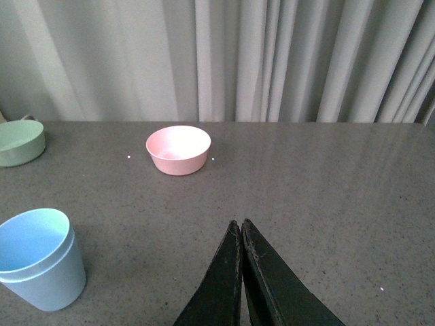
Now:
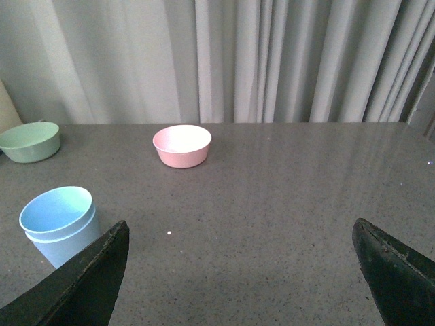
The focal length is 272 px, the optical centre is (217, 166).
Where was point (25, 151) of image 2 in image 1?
[5, 154]
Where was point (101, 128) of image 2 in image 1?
[92, 126]
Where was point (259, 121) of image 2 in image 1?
[263, 120]
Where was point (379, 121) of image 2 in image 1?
[393, 121]
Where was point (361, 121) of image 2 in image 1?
[374, 122]
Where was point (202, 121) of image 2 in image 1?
[201, 119]
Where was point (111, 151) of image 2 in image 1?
[101, 153]
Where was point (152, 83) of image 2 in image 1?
[147, 78]
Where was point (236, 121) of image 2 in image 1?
[238, 119]
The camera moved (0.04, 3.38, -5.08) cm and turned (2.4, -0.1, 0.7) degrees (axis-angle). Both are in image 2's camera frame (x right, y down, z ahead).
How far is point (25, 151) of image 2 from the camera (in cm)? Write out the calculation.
In image 1: (5, 154)
Lens distortion: small
Corrected for the turn = (5, 154) rotated by (-2.4, 0.1, -0.7) degrees = (6, 168)
Parallax in x = 6 - 25 = -19 px
Pixels from centre = 6 - 217 = -211 px
Depth = (focal length * move right - pixels from centre * move ahead) / parallax = (272 * 0.04 - (-211) * (-5.08)) / (-19) = (10.88 - 1071.88) / (-19) = -1061 / (-19) = 55.8 cm
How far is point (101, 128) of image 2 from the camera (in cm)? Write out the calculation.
In image 1: (92, 126)
Lens distortion: small
Corrected for the turn = (92, 126) rotated by (-2.4, 0.1, -0.7) degrees = (93, 139)
Parallax in y = 139 - 128 = 11 px
Pixels from centre = 139 - 166 = -27 px
Depth = (focal length * move down - pixels from centre * move ahead) / parallax = (272 * 3.38 - (-27) * (-5.08)) / 11 = (919.36 - 137.16) / 11 = 782.2 / 11 = 71.1 cm
